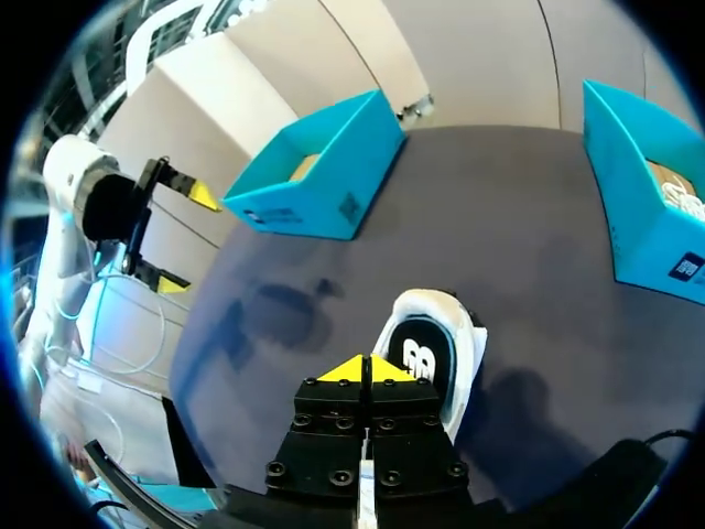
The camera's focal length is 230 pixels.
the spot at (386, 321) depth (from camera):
293 millimeters
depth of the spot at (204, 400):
397 millimeters
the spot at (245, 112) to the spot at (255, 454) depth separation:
939 millimeters
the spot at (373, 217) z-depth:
394 millimeters
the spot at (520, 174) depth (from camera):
292 millimeters
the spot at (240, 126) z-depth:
1201 millimeters
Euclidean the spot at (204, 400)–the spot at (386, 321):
504 millimeters
